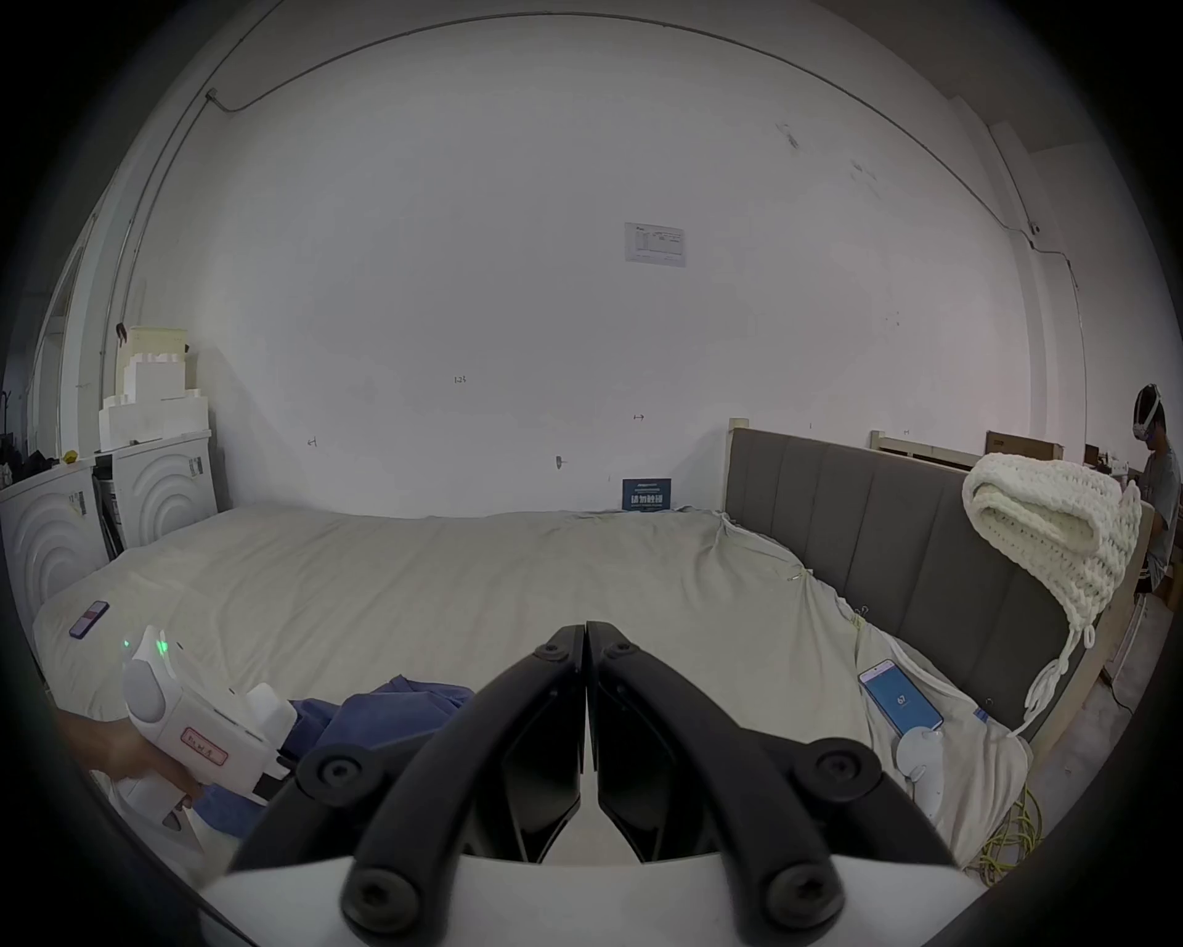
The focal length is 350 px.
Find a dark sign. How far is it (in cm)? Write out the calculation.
Location: (642, 494)
Endpoints: (622, 494), (670, 494)
Apparent span = 670 − 622 = 48 px
Actual span ≈ 17.6 cm
Distance = focal length × actual span ÷ apparent span = 350 × 17.6 ÷ 48 = 128.3 cm
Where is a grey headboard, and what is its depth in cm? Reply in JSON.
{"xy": [881, 528], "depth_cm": 47.3}
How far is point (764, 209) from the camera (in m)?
1.05
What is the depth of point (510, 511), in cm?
119.7
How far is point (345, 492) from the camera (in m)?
1.12
